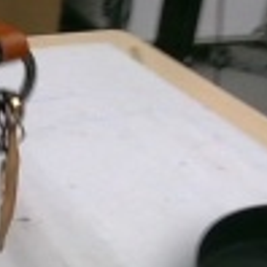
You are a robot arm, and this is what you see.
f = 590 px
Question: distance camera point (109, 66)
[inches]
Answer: 26.4

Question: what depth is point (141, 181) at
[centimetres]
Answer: 46.0

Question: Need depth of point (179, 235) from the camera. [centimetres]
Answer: 40.6

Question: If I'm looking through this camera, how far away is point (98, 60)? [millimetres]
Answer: 677

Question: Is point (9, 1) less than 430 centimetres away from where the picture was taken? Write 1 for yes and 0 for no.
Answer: 1

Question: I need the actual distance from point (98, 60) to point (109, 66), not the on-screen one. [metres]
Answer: 0.016

